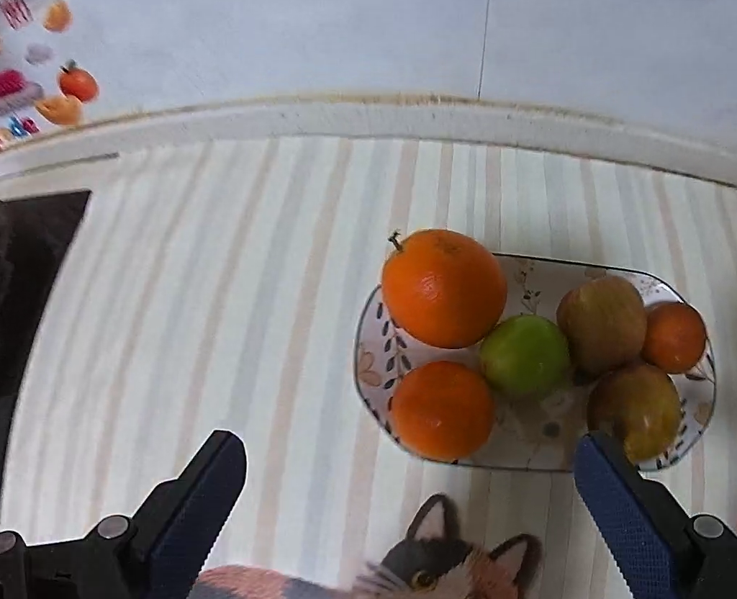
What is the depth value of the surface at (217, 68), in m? Close to 0.382 meters.
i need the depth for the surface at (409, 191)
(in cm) I'd estimate 39.8 centimeters.
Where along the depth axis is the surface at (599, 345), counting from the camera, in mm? Estimated at 260 millimeters.
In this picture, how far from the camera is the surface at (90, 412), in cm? The camera is 33.7 centimeters from the surface at (90, 412).
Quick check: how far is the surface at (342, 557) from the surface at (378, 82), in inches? Roughly 15.9 inches.
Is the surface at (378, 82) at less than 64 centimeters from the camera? yes
